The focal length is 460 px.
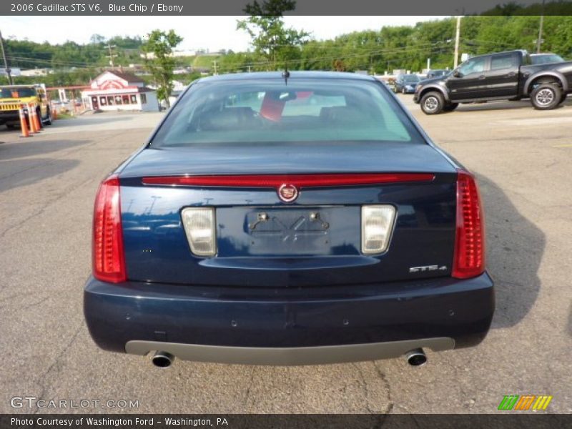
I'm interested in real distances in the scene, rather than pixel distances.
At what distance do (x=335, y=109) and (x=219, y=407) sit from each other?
182cm

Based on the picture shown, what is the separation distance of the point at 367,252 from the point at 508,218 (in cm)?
382

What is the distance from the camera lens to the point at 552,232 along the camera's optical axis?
4688mm

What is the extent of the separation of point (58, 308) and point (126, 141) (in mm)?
11136

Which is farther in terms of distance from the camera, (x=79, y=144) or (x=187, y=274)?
(x=79, y=144)

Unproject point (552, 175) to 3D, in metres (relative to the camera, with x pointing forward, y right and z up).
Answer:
(6.91, 4.00, 0.58)

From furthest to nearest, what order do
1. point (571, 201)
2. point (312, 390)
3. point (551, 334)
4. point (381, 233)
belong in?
point (571, 201) → point (551, 334) → point (312, 390) → point (381, 233)

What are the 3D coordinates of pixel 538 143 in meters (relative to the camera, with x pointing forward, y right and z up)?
(9.59, 5.26, 1.48)

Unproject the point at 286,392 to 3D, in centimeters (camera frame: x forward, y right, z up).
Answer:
(242, 0, -94)

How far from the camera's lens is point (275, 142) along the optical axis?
241cm

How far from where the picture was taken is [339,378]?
8.27 feet

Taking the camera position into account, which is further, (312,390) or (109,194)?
(312,390)

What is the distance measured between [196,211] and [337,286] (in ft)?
2.24

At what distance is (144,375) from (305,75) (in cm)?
228

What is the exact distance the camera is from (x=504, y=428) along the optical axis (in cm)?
214

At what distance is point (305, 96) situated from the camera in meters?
2.93

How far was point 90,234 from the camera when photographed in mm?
4918

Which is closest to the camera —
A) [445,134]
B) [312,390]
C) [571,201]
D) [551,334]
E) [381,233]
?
[381,233]

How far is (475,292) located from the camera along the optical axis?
2.04 m

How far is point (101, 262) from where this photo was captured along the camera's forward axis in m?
2.07

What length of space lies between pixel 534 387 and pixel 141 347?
2.00m

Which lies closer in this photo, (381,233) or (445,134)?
(381,233)

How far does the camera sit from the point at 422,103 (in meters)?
17.7
